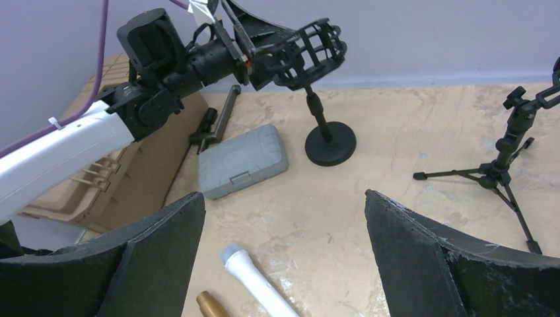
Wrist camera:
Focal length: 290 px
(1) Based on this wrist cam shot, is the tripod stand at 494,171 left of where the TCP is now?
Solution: No
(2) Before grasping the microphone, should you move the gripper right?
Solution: No
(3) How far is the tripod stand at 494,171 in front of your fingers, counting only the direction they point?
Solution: 18.8 centimeters
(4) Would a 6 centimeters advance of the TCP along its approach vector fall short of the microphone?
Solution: Yes
